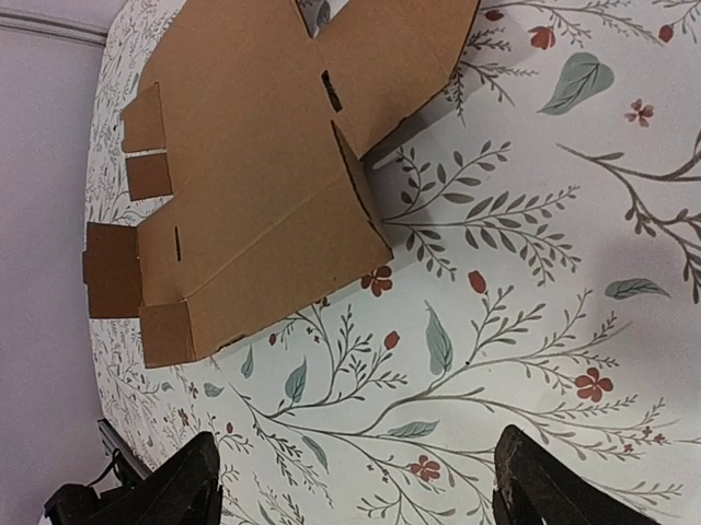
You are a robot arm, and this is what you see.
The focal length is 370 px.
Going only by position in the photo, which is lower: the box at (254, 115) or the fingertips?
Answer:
the fingertips
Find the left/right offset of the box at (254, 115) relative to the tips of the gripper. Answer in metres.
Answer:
0.062 meters left
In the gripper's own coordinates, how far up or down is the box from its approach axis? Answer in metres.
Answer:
0.079 meters up
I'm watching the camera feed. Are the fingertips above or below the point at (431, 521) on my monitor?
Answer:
above
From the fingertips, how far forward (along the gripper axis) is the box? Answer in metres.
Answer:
0.174 meters
